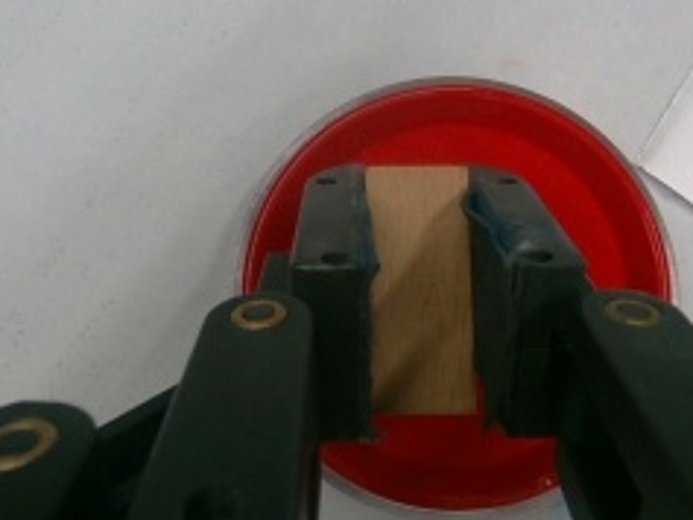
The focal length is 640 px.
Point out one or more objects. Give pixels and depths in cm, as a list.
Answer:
- small wooden block [422, 284]: 9.8 cm
- red ink dish [574, 173]: 11.4 cm

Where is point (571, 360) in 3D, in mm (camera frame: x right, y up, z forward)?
(29, -13, 79)

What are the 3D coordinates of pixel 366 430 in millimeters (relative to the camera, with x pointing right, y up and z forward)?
(3, -23, 85)

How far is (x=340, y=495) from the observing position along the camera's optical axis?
0.401ft

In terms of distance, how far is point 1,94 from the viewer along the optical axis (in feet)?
0.46

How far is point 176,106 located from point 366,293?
3.05 inches

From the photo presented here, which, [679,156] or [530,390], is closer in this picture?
[530,390]

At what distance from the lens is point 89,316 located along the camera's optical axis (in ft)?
0.43

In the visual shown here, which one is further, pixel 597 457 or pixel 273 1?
pixel 273 1

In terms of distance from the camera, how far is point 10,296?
133mm

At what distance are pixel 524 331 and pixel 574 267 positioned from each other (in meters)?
0.01

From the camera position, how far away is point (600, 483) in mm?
74

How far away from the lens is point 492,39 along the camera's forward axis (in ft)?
0.43

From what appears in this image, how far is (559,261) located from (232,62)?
0.288 feet

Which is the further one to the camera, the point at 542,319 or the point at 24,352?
the point at 24,352

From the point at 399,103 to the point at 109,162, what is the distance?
6.3cm

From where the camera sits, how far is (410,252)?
0.10 meters

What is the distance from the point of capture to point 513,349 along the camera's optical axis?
0.271 ft
